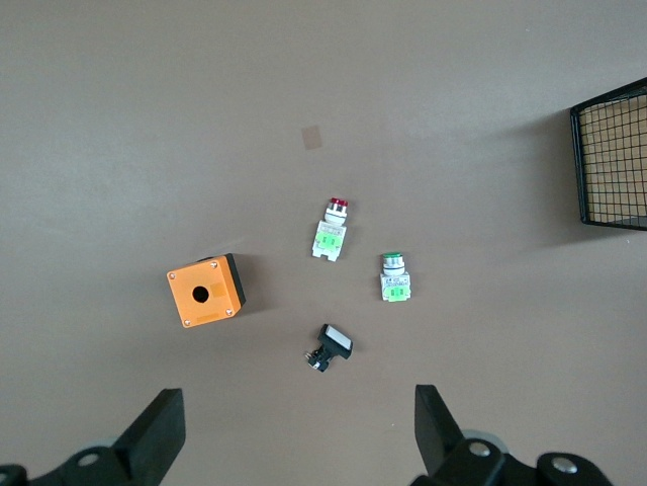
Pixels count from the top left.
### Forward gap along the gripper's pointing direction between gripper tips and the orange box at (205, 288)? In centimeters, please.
about 35.1 centimetres

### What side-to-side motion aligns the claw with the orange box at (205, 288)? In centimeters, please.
left: 15.0 centimetres

